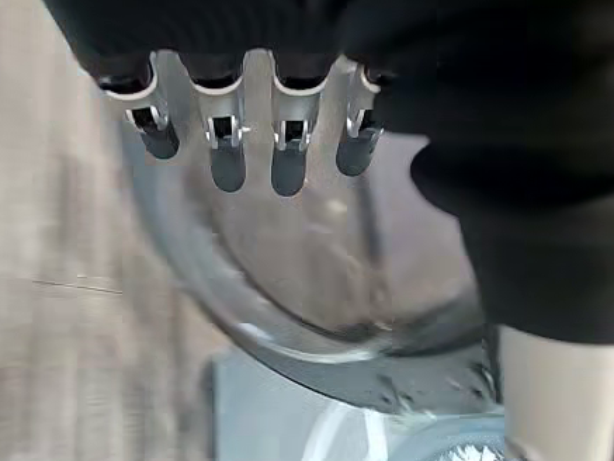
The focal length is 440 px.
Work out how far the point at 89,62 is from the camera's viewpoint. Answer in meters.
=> approximately 0.087 m
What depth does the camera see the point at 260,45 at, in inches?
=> approximately 2.9 in
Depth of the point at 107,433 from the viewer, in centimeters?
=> approximately 56.5 cm
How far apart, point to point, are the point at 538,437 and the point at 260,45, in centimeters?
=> approximately 7.9 cm
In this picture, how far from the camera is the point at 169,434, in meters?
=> approximately 0.632 m
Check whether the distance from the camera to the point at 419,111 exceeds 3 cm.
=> yes
